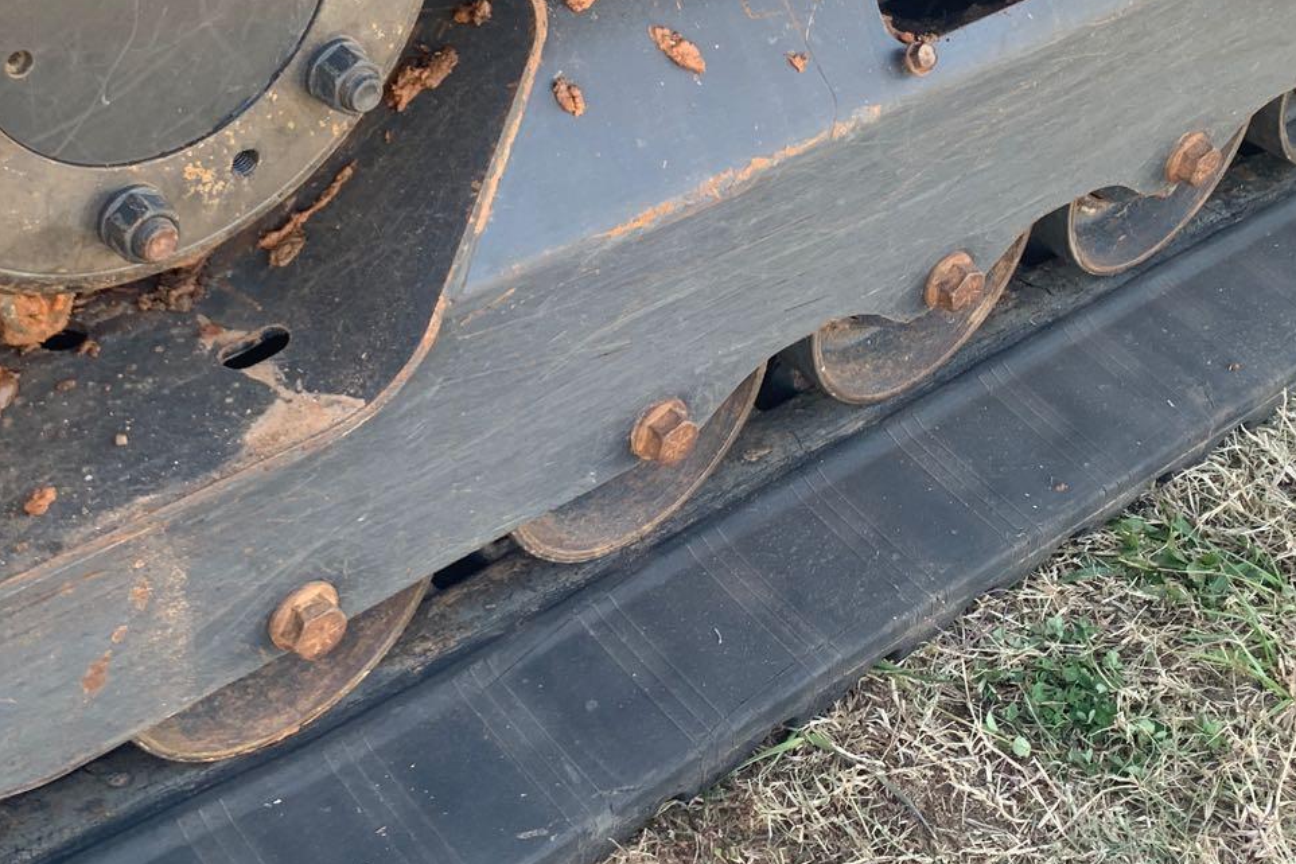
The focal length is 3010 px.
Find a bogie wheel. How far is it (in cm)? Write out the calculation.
Location: (1136, 213)
Endpoints: (1050, 253), (1238, 151)
Size in the image = sqrt((1238 - 1050)^2 + (253 - 151)^2) = 214 px
Physical size ≈ 14.2 cm
Distance = focal length * physical size / size in the image = 3010 * 14.2 / 214 = 199.7 cm
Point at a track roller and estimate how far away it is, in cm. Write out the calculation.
Location: (285, 676)
Endpoints: (159, 757), (425, 584)
Size in the image = sqrt((425 - 159)^2 + (757 - 584)^2) = 317 px
Physical size ≈ 16.9 cm
Distance = focal length * physical size / size in the image = 3010 * 16.9 / 317 = 160.5 cm
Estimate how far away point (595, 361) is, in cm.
153.6
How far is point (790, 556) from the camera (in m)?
1.776
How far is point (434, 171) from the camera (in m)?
1.459
